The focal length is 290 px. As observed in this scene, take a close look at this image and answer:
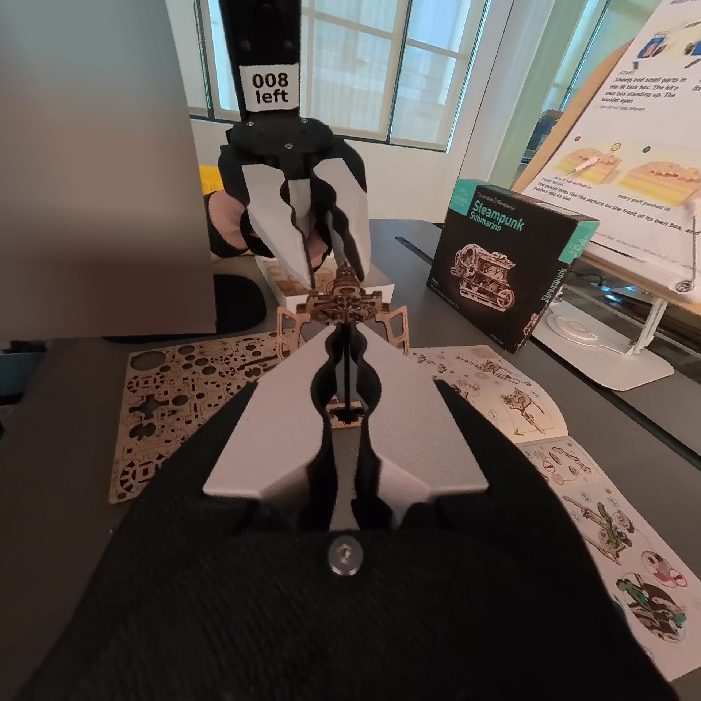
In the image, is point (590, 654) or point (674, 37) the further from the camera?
point (674, 37)

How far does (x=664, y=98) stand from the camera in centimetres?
32.1

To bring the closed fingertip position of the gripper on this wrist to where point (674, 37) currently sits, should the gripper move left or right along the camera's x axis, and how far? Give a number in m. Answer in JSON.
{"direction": "right", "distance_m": 0.354}

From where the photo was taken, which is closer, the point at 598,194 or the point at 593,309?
the point at 598,194

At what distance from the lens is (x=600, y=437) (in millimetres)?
305

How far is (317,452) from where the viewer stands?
72 mm

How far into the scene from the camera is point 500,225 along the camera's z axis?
1.215ft

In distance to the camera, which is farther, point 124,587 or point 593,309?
point 593,309

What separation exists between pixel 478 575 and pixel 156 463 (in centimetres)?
24.8

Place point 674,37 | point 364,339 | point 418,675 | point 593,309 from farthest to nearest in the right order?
1. point 593,309
2. point 674,37
3. point 364,339
4. point 418,675

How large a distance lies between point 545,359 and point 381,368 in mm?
391

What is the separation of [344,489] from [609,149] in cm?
49.1

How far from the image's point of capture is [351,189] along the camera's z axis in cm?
18.6

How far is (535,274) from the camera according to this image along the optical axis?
344mm

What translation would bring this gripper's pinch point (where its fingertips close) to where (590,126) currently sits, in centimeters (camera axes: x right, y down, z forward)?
(30.8, -27.3, 22.3)

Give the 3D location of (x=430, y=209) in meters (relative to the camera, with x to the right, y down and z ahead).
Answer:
(0.912, -1.617, 3.361)

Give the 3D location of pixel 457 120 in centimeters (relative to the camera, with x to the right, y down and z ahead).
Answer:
(105.4, -226.8, 290.3)

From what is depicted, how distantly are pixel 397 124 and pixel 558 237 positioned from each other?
3178 mm

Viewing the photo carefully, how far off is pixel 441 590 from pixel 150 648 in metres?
0.04

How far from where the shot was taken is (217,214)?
0.29 metres

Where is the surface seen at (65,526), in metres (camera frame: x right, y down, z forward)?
(-0.182, 0.112, 0.188)

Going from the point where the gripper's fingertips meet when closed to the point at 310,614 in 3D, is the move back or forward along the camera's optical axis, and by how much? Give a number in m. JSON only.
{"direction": "back", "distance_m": 0.110}

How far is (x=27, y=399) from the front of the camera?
253mm

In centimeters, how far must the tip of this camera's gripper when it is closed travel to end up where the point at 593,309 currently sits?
280.7

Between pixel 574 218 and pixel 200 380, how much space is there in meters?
0.41

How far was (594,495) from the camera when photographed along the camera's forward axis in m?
0.25

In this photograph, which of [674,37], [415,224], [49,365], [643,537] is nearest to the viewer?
[643,537]
